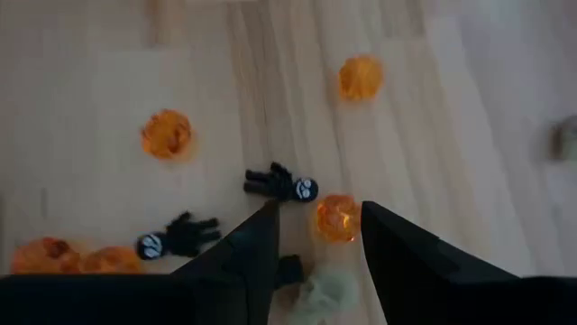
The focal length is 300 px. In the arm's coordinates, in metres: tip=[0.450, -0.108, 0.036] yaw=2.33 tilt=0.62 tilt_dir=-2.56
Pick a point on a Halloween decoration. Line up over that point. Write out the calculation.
Halloween decoration: pixel (271, 184)
Spot straight below the gripper: (303, 220)
Error right in the image ≈ -0.017 m
Error up in the image ≈ 0.016 m
Image right, in the arm's axes = (cos(yaw), sin(yaw)) = (cos(2.33), sin(2.33)) = (-0.688, 0.725)
Image up, in the arm's axes = (-sin(yaw), cos(yaw)) = (-0.725, -0.688)
Move = error right × image right + error up × image up = -0.017 × (-0.688, 0.725) + 0.016 × (-0.725, -0.688) = (0.000, -0.023) m
Goal = tip + move = (0.450, -0.108) + (0.000, -0.023) = (0.450, -0.131) m
Length of the move = √(0.000² + (-0.023)²) = 0.023 m
Lined up to begin with (within 0.02 m)? 0.023 ≥ 0.02, so no
